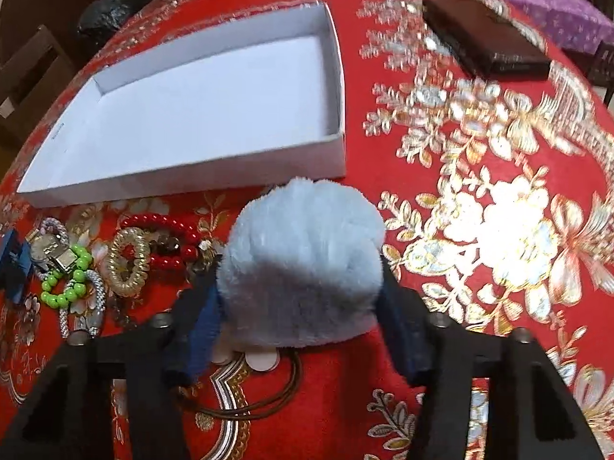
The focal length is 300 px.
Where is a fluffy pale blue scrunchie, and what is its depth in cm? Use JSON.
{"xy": [300, 269], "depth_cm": 9.1}
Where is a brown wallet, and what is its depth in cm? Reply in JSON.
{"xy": [490, 49], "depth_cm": 19.3}
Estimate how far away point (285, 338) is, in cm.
11.0
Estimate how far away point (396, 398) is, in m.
0.099
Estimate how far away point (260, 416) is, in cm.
10.5
